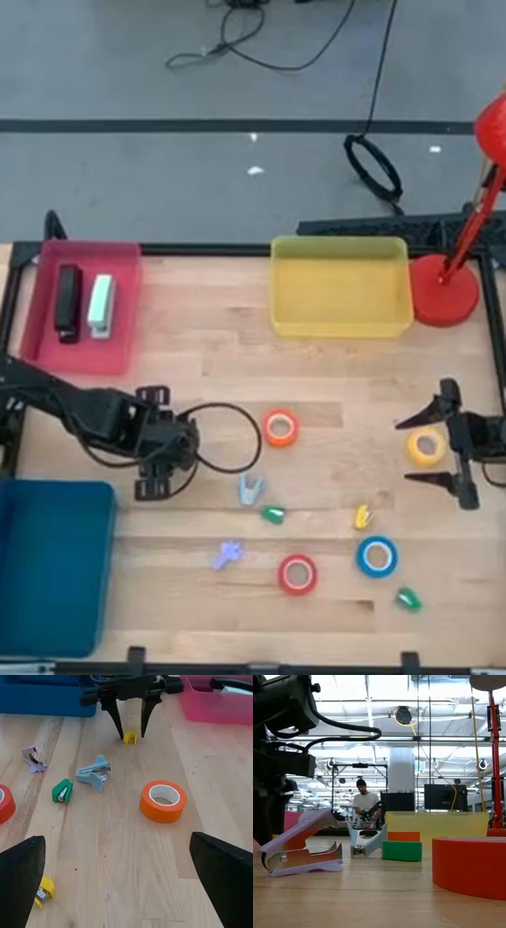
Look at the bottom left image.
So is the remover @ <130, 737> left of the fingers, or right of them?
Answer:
right
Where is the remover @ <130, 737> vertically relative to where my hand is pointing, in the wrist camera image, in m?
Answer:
up by 0.019
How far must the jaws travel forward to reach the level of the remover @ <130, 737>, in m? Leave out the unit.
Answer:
0.368
